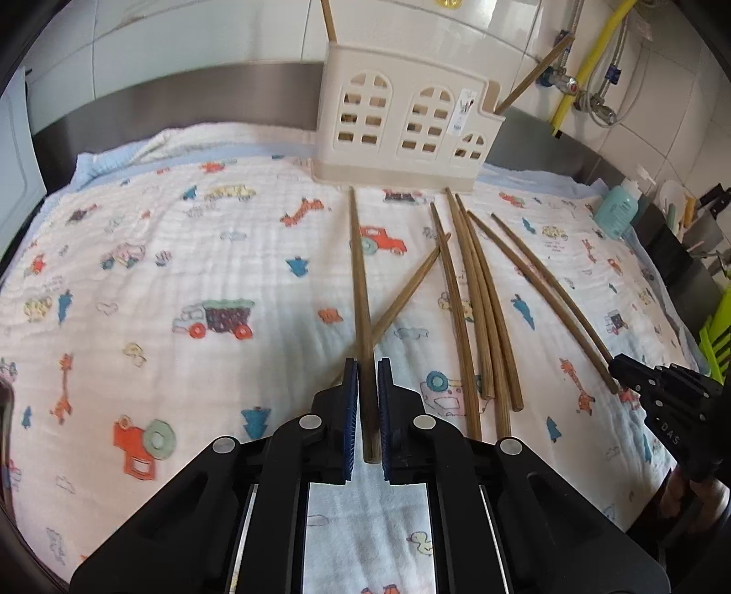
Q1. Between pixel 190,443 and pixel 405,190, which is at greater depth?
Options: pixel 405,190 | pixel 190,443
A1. pixel 405,190

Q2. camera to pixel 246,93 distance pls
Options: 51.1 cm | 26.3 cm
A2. 26.3 cm

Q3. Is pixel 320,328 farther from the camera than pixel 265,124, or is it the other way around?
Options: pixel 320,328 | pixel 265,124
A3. pixel 265,124

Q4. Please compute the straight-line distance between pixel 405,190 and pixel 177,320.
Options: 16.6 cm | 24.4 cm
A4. 24.4 cm

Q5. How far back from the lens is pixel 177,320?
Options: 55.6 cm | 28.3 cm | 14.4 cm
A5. 14.4 cm

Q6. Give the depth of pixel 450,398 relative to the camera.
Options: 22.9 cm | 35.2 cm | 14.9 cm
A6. 14.9 cm

